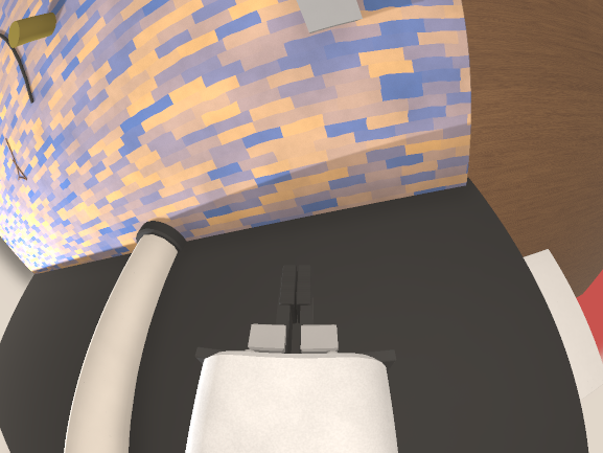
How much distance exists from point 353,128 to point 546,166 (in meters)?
1.811

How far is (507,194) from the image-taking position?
125.2 cm

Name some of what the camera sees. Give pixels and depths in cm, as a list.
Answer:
- block (326, 1): 12.1 cm

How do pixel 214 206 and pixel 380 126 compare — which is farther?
pixel 214 206

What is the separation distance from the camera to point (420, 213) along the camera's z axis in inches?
9.96

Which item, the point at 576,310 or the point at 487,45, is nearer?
the point at 487,45

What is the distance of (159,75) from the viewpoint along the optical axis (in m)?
0.191

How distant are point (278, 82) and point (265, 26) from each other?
0.054m

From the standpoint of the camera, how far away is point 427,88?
7.49 inches

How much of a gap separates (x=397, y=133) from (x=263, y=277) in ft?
0.666

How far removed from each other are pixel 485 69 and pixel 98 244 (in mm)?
1542

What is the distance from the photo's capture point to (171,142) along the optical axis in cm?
24.4

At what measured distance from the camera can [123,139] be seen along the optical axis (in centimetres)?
23.9

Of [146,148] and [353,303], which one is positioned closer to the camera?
[353,303]

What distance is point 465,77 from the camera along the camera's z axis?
0.175 m

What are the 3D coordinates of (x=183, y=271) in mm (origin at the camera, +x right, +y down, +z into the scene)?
(-158, 60, 306)

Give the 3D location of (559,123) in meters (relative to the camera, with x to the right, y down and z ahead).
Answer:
(1.583, -0.628, 0.845)

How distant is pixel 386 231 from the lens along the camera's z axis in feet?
0.825
